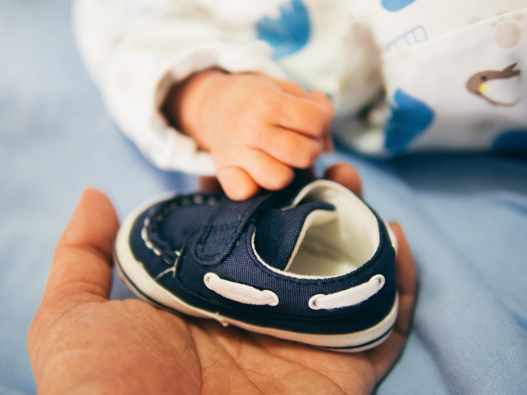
The lace loop at (348, 295) is approximately 6 millimetres in width.
The real-world width of the navy blue boat shoe is close to 54 millimetres.
Setting the shoe sole at (177, 304) against the lace loop at (348, 295), the bigger one is the shoe sole.
In the real world, the longest dimension of the navy blue boat shoe is about 108 millimetres.
